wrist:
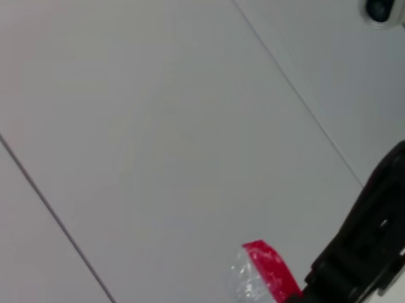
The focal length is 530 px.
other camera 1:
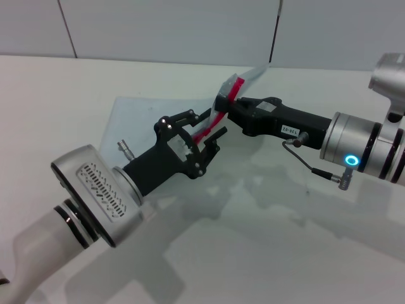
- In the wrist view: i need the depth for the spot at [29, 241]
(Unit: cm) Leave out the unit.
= 40.7
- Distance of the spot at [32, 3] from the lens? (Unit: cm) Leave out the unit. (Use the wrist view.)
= 48.2
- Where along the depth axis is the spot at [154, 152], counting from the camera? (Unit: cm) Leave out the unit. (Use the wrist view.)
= 50.0
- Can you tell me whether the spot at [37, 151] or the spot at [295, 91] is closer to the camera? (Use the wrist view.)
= spot at [37, 151]
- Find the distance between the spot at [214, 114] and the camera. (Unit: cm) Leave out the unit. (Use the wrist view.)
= 56.1
